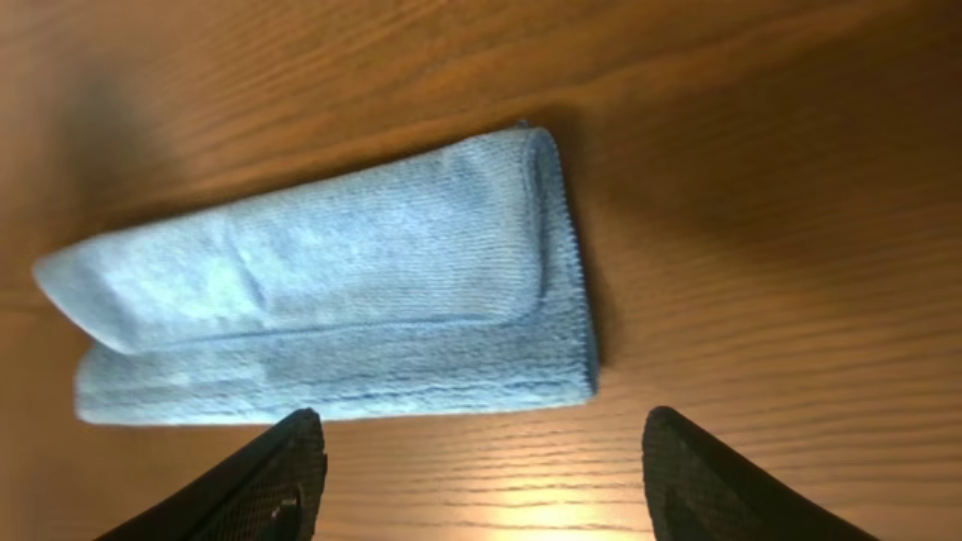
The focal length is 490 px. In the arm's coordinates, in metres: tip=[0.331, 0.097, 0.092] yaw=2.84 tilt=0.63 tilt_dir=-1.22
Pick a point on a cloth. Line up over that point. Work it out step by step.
Cloth: pixel (366, 293)
Where the gripper would land: (573, 382)
Offset right in the image ≈ -0.092 m
Offset up in the image ≈ 0.031 m
Image right, in the arm's axes = (cos(yaw), sin(yaw)) = (cos(2.84), sin(2.84)) = (-0.955, 0.297)
Image up, in the arm's axes = (-sin(yaw), cos(yaw)) = (-0.297, -0.955)
Move = offset right · image right + offset up · image up = -0.092 · (-0.955, 0.297) + 0.031 · (-0.297, -0.955) = (0.079, -0.057) m
New position = tip + move = (0.331, 0.097) + (0.079, -0.057) = (0.410, 0.040) m
Length of the move = √(0.079² + (-0.057)²) = 0.097 m
Lined up before the move (within 0.02 m)? 0.097 ≥ 0.02, so no
